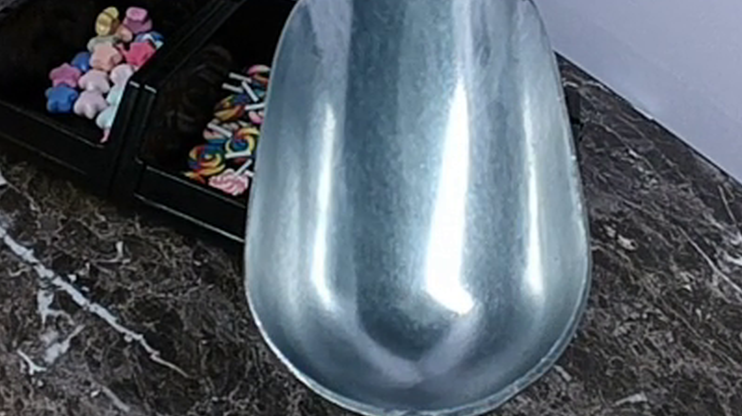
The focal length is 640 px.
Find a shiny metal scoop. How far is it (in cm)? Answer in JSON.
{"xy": [417, 231], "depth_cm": 11.7}
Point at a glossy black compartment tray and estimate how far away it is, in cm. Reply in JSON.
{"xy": [45, 26], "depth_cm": 37.7}
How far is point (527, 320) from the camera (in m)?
0.106
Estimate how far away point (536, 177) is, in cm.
12.0
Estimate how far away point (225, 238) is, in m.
0.321
